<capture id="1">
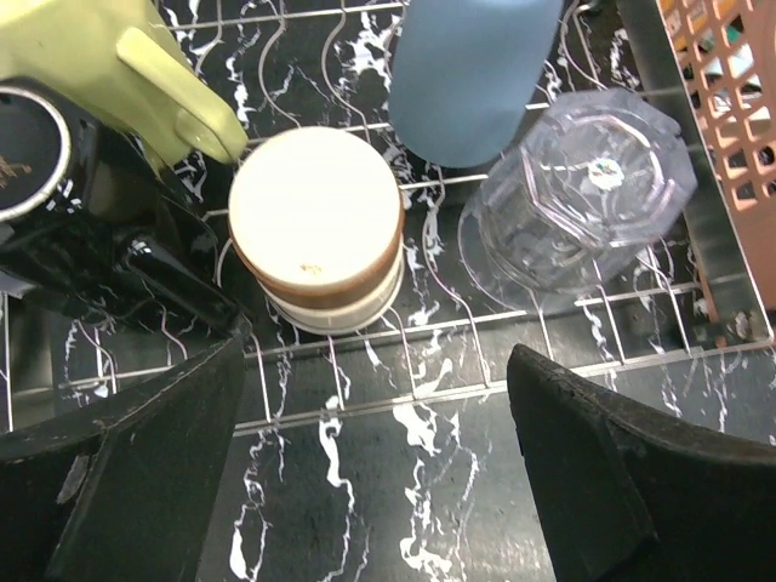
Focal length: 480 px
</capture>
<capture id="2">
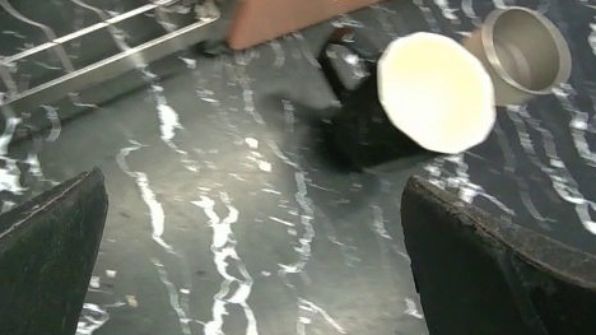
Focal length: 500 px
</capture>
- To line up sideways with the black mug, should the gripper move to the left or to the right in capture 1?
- left
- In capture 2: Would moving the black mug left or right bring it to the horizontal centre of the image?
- left
